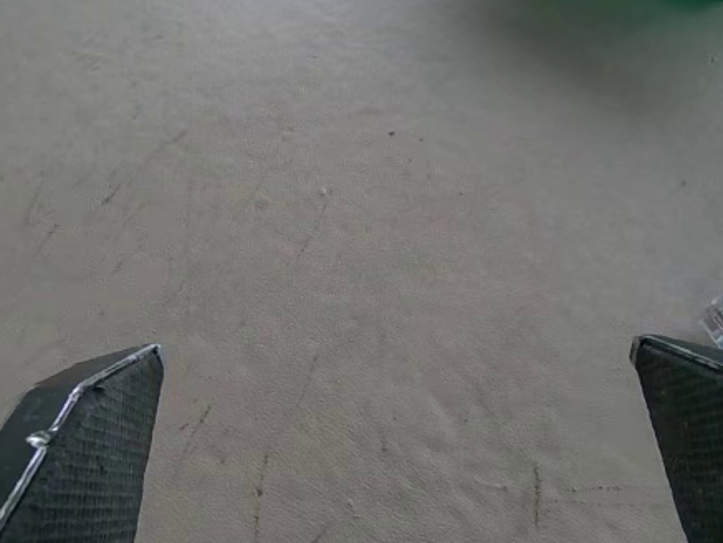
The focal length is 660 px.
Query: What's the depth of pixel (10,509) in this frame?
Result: Around 5.8 cm.
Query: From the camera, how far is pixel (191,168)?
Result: It's roughly 16.9 cm from the lens.
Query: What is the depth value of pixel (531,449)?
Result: Somewhere near 13.1 cm.
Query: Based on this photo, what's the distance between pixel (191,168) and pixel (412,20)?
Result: It comes to 9.2 cm.
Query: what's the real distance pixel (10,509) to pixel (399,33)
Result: About 18.3 cm.
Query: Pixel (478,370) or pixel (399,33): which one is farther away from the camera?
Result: Pixel (399,33) is further.
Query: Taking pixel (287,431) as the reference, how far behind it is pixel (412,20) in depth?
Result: Around 8.3 cm, I think.
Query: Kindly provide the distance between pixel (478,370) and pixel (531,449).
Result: The distance is about 2.0 cm.
